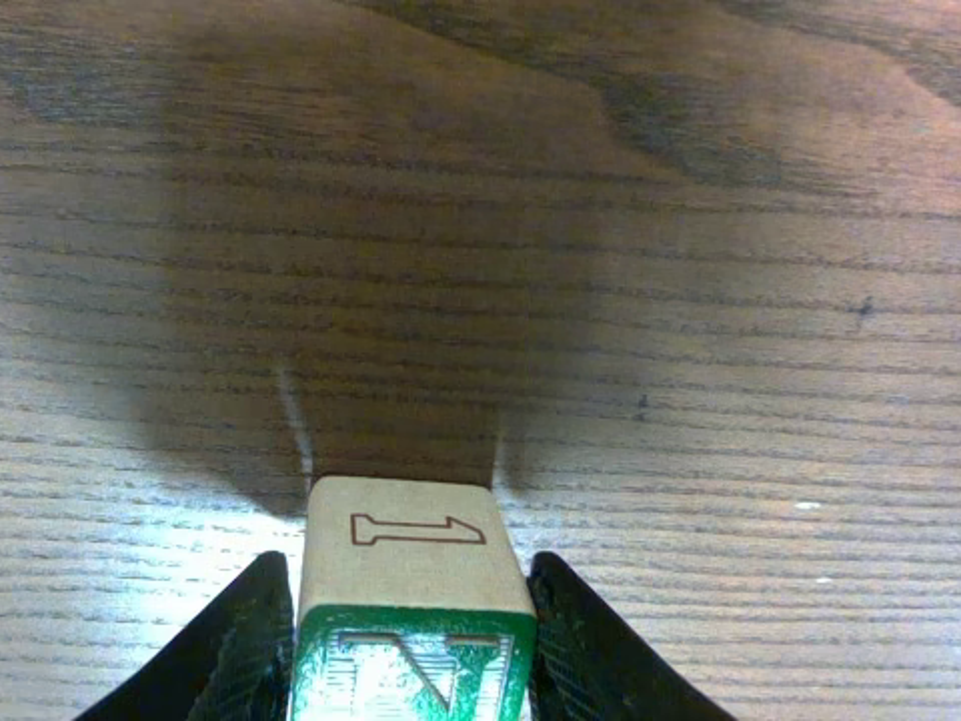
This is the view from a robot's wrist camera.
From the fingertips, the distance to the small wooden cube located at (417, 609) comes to 2 cm.
